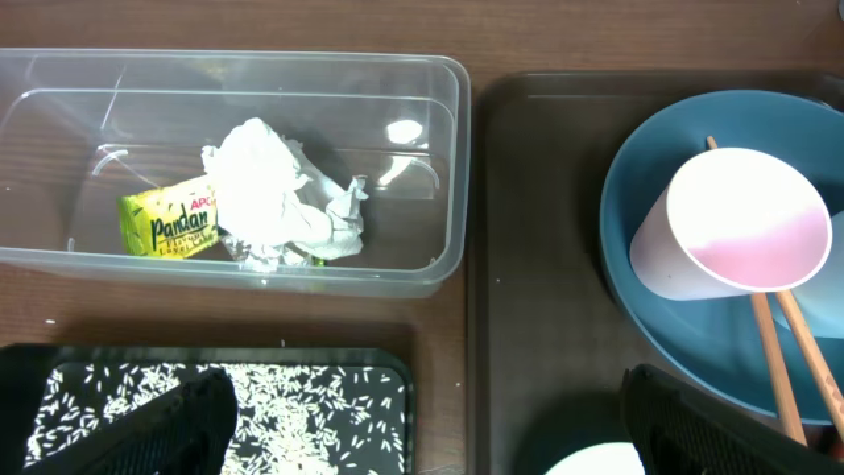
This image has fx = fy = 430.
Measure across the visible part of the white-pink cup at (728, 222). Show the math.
True size ≈ 7.7 cm
Edge pixels: (720, 148), (736, 295)
Apparent size = √((736 - 720)² + (295 - 148)²) = 148 px
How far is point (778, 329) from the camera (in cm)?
27.1
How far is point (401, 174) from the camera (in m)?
0.326
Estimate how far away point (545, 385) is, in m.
0.273
